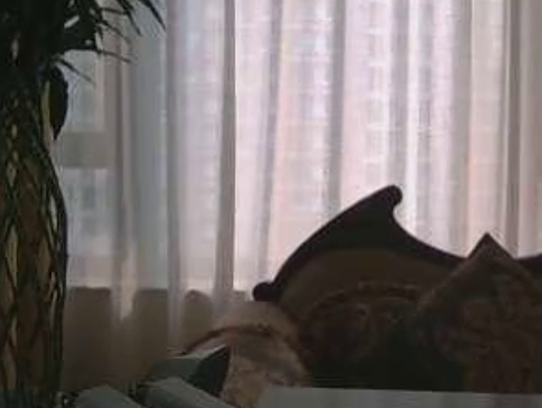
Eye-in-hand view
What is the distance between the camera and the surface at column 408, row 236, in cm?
184.2 cm
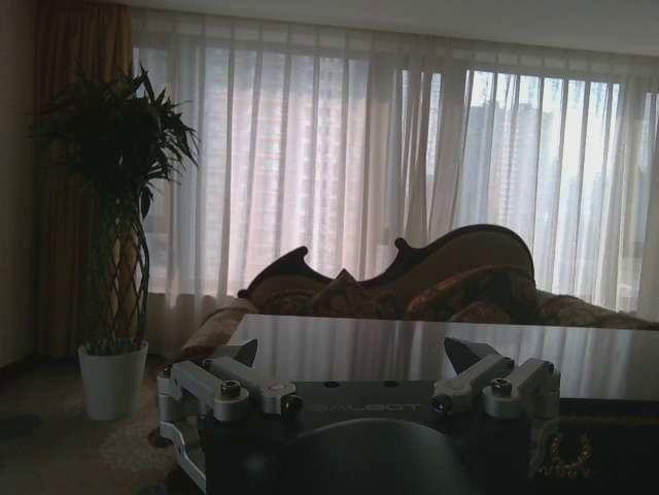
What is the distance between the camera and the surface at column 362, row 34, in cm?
278.2 cm
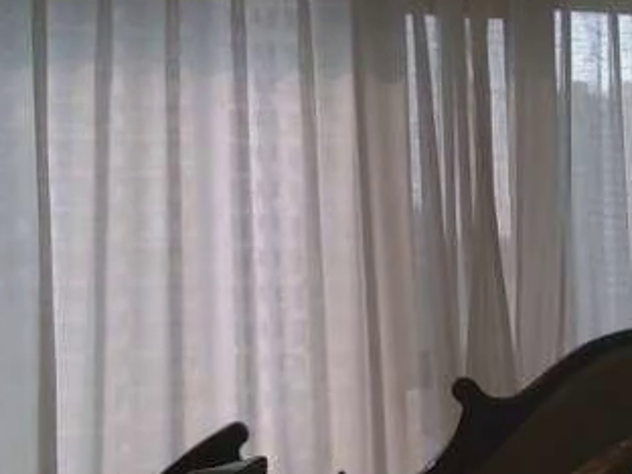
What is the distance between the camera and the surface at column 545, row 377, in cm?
193.7 cm
